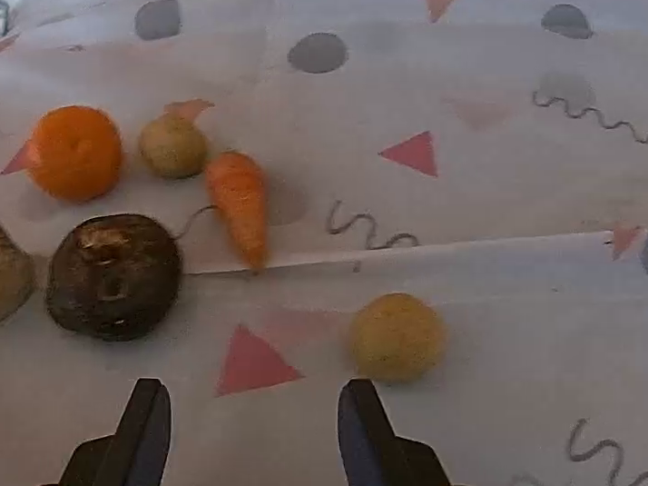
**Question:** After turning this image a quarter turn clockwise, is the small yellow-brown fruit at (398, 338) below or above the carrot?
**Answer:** below

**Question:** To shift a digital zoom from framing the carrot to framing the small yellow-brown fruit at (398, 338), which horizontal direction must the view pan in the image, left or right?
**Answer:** right

